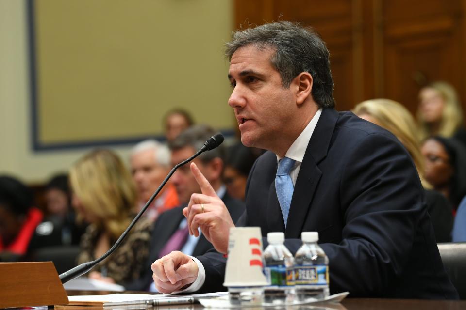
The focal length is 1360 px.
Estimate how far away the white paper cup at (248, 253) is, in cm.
297.5
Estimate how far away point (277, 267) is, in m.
3.084
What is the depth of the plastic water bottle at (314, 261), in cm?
308.8
